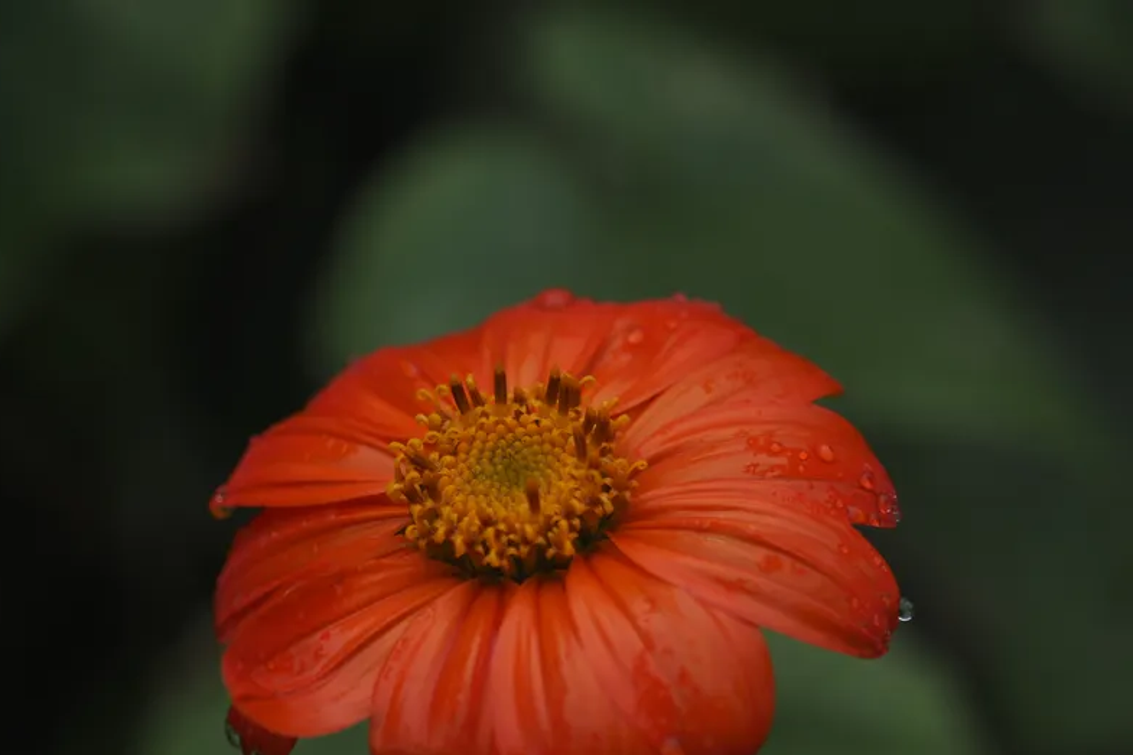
Operator: How wide is the flower disc florets, so I know how far to open the claw? Tell me briefly.
Robot: Close to 25mm.
Operator: 30mm of clearance, enough for the flower petal at column 767, row 560? (yes/no)
Robot: Yes.
Operator: How far from the camera would you say the orange flower is? Tell me briefly.
Robot: Maybe 223mm.
Operator: What's the physical length of the flower petal at column 767, row 560? Tell me briefly.
Robot: It's 26mm long.
Operator: Report the depth value at the flower disc florets. Tell me briefly.
Robot: Close to 230mm.
